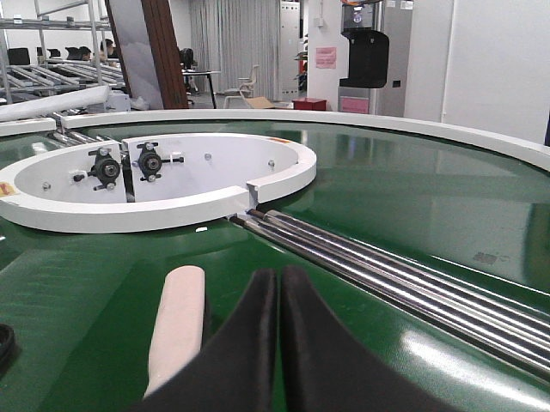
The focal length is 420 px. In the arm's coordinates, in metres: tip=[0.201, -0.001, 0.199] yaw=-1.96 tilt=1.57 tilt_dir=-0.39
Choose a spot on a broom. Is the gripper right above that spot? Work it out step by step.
Broom: at (177, 331)
Where the gripper would land: (276, 297)
Offset right in the image ≈ -0.070 m
Offset up in the image ≈ 0.156 m (measured in the arm's xy plane; from this camera angle, the point appears below the landing spot)
Image right, in the arm's axes = (cos(yaw), sin(yaw)) = (cos(-1.96), sin(-1.96)) = (-0.379, -0.925)
Image up, in the arm's axes = (-sin(yaw), cos(yaw)) = (0.925, -0.379)
Move = offset right × image right + offset up × image up = -0.070 × (-0.379, -0.925) + 0.156 × (0.925, -0.379) = (0.171, 0.006) m
Target = tip + move = (0.201, -0.001) + (0.171, 0.006) = (0.372, 0.005) m
Length of the move = √(0.171² + 0.006²) = 0.171 m
Lined up (within 0.02 m)? 0.171 ≥ 0.02, so no
